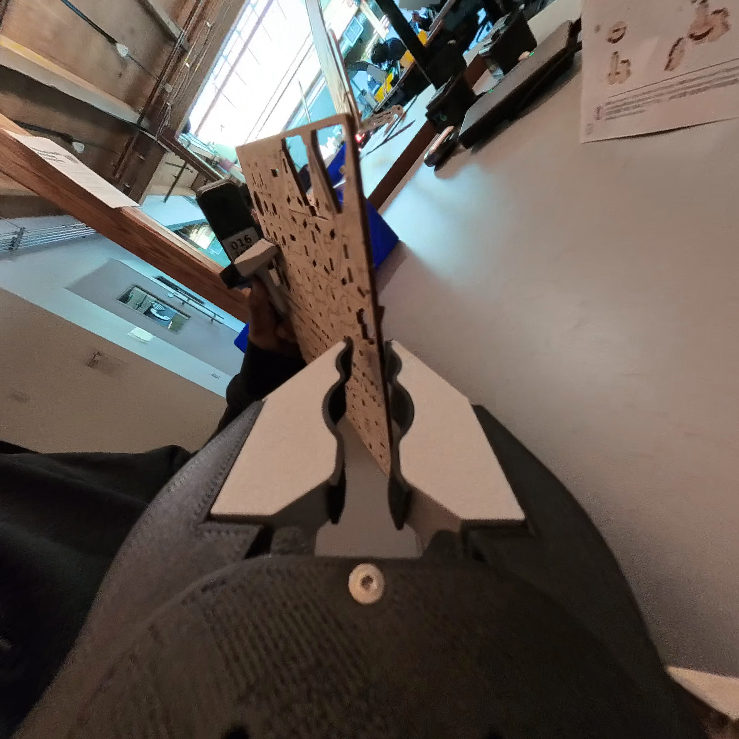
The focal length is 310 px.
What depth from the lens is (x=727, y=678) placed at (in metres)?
0.074

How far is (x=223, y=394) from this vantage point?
4181 mm

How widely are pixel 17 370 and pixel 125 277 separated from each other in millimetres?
1773

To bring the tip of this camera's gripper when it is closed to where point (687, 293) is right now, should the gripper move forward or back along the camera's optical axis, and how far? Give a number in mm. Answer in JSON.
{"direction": "back", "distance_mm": 25}

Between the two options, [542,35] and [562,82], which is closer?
[562,82]

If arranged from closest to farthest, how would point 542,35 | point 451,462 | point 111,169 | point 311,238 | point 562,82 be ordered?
1. point 451,462
2. point 311,238
3. point 562,82
4. point 542,35
5. point 111,169

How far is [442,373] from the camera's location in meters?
0.220

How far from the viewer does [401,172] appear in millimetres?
659

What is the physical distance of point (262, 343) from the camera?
0.341m

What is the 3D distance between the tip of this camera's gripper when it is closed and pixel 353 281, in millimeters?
30

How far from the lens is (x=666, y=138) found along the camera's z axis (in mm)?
178

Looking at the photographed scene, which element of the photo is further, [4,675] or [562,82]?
[562,82]

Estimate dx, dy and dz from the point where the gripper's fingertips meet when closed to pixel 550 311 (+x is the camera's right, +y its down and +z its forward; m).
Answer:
(0.103, -0.019, 0.024)

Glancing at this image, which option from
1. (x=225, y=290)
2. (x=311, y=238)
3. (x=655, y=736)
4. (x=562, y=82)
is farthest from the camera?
(x=225, y=290)

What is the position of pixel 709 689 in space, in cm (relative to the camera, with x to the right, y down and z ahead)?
(8.1, 7.6, 7.4)

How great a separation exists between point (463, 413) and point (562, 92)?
391 millimetres

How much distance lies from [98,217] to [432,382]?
2102 mm

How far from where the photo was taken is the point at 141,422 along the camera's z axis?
3.744 meters

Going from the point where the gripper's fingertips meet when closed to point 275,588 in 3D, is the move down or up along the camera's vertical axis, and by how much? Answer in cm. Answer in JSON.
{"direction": "down", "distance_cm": 4.9}

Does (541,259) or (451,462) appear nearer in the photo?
(451,462)

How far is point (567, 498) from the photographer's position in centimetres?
6.8

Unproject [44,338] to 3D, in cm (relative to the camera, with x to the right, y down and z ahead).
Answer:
(-340.0, -32.4, 324.7)

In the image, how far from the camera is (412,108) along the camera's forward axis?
942 mm

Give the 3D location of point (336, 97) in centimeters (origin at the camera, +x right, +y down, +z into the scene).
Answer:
(-11.1, -92.6, 105.6)

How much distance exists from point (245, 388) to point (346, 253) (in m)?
0.283

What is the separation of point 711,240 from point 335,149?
92.9 cm
